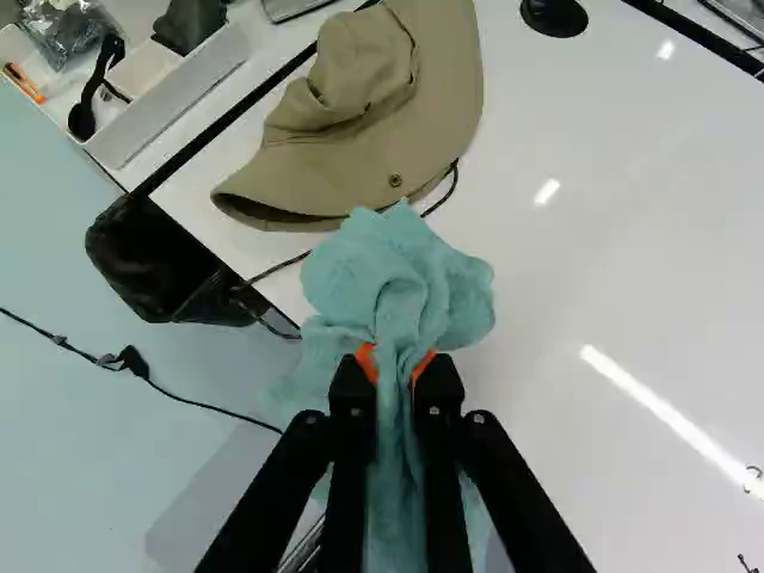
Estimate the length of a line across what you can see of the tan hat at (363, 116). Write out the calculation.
Actual size ≈ 14.8 cm
Opposite edges: (303, 76), (446, 171)
Size in the image = √((446 - 303)² + (171 - 76)²) = 172 px
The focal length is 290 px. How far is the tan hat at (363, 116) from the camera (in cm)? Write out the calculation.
Depth = focal length · actual size / size in the image = 290 · 14.8 / 172 = 25.0 cm
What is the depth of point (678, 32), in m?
0.348
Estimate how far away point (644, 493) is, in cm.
21.9
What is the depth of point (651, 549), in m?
0.209
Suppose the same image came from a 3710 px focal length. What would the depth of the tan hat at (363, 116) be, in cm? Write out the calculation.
Depth = focal length · actual size / size in the image = 3710 · 14.8 / 172 = 319.2 cm
